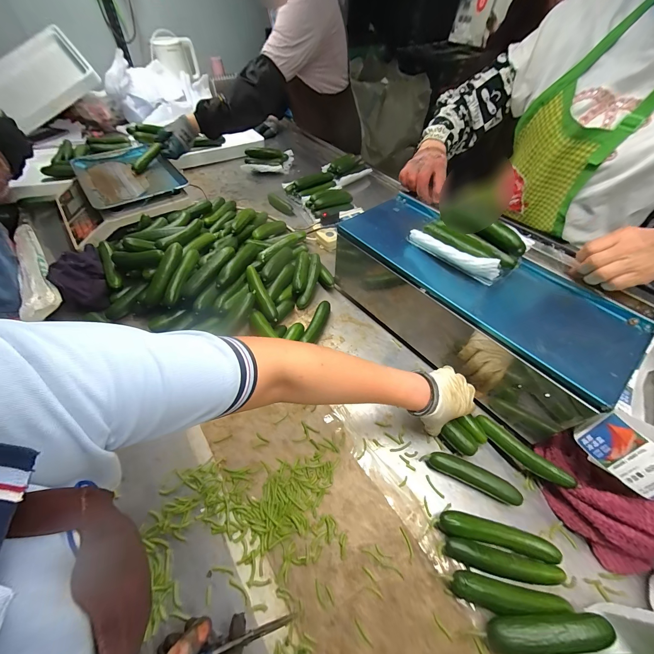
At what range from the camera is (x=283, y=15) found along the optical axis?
75.8cm

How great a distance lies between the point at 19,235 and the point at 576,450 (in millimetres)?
1246

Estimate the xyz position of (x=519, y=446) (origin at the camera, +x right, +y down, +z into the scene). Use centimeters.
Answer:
(29.7, 18.4, 42.8)

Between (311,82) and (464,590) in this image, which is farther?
(311,82)

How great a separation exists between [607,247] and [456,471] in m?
0.39

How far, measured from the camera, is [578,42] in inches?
20.05

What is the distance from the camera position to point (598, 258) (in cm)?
39.5

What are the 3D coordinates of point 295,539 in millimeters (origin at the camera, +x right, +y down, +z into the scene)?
(-43, 289, 377)

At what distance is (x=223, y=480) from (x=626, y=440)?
0.53m

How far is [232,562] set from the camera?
36.3 cm

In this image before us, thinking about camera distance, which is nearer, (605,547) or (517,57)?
(605,547)

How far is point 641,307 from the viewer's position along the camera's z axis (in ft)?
1.44

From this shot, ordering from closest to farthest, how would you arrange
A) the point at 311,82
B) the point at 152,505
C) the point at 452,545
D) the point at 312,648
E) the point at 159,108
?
the point at 312,648, the point at 452,545, the point at 152,505, the point at 311,82, the point at 159,108

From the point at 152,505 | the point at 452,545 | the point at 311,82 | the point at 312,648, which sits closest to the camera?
the point at 312,648

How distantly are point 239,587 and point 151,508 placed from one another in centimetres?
16.3

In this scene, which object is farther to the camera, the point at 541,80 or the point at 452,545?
the point at 541,80

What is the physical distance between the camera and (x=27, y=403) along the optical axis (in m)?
0.15

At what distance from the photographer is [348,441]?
0.46m

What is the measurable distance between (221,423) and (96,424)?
317 millimetres

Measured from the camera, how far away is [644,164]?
0.48 metres

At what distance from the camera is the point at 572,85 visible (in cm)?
51.9

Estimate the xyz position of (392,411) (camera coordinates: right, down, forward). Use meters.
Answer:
(0.116, 0.150, 0.492)

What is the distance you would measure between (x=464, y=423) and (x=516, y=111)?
71.6 centimetres
